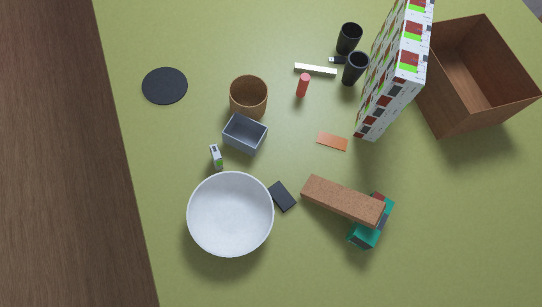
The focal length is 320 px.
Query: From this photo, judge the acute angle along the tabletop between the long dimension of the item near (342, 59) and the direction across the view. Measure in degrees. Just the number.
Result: 0
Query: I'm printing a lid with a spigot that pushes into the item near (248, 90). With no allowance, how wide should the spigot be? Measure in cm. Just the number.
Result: 7.2
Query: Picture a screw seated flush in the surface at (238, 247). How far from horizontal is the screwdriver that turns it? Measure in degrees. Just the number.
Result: 45
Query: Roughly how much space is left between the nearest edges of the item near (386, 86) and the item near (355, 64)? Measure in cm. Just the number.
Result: 1.2
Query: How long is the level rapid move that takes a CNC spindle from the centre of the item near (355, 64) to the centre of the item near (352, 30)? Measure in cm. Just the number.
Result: 9.0
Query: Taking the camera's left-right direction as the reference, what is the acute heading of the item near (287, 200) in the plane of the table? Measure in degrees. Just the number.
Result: 52
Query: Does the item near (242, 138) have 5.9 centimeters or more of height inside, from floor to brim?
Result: No.
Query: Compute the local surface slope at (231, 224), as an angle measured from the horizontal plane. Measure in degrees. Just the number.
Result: 0
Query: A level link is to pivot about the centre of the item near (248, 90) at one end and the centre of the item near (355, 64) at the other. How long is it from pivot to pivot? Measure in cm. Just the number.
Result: 23.6
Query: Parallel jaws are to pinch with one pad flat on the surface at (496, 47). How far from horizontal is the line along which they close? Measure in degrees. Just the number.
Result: 0
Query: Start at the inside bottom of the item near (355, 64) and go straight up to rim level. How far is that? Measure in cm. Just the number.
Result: 6.8
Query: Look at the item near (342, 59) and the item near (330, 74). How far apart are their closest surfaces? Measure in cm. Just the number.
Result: 2.6
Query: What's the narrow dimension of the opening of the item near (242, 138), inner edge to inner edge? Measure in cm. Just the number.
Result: 4.9
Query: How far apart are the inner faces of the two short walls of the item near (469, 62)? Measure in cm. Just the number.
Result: 21.2
